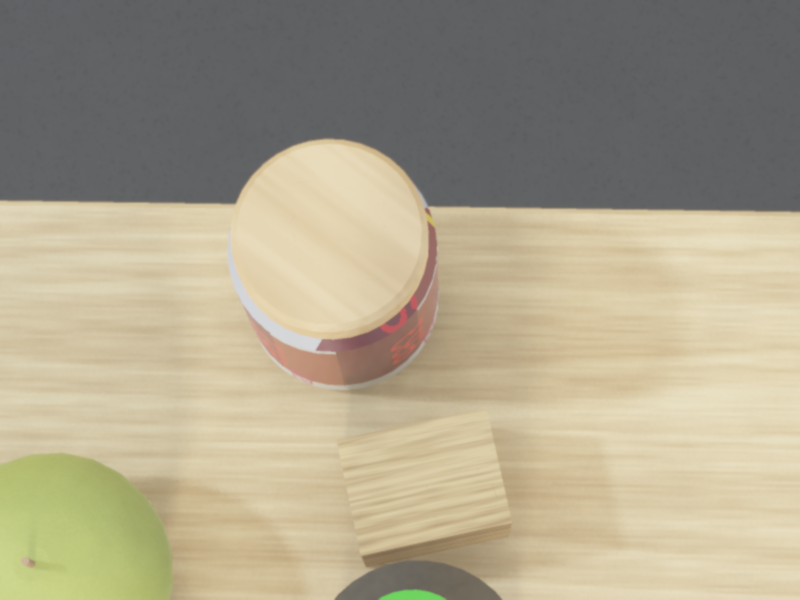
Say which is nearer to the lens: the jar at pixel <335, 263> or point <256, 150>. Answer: the jar at pixel <335, 263>
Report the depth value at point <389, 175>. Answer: 66.4 cm
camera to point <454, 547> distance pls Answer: 73.5 cm
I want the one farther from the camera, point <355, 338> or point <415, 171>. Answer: point <415, 171>
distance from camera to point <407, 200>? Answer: 66.2 cm
